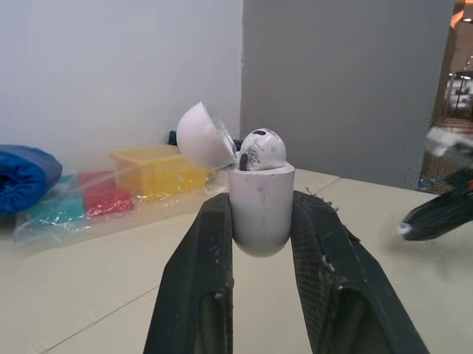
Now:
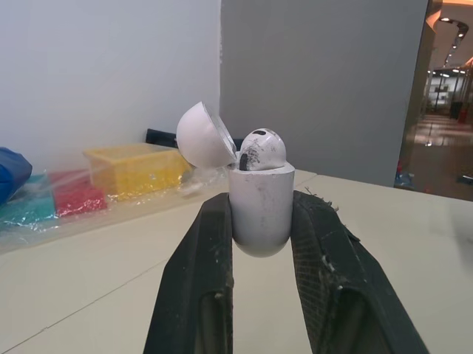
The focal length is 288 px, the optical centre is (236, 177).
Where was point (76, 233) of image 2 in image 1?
[108, 233]
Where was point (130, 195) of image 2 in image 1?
[158, 197]
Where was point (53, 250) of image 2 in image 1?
[88, 249]
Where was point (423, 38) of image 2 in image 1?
[450, 37]
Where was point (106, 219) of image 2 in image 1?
[135, 220]
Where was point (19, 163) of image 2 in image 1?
[51, 163]
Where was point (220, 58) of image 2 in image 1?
[241, 61]
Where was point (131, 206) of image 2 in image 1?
[159, 207]
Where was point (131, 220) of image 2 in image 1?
[160, 221]
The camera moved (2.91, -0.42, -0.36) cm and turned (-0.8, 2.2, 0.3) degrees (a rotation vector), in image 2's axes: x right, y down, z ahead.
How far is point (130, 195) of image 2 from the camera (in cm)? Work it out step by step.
Match in image 1: (158, 197)
Lens distortion: small
Without the rotation = (158, 197) rotated by (0.8, -2.2, -0.3) degrees = (146, 194)
Disparity in x = 146 - 130 = 16 px
Pixels from centre = 146 - 236 = -90 px
Depth = (focal length * move right - pixels from centre * move ahead) / disparity = (288 * 2.91 - (-90) * (-0.36)) / 16 = (838.08 - 32.4) / 16 = 805.68 / 16 = 50.4 cm
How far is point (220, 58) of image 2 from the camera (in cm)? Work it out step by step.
Match in image 1: (241, 61)
Lens distortion: small
Without the rotation = (241, 61) rotated by (0.8, -2.2, -0.3) degrees = (229, 56)
Disparity in x = 229 - 220 = 9 px, too small to triangulate
Depth by eye ≈ 94.5 cm
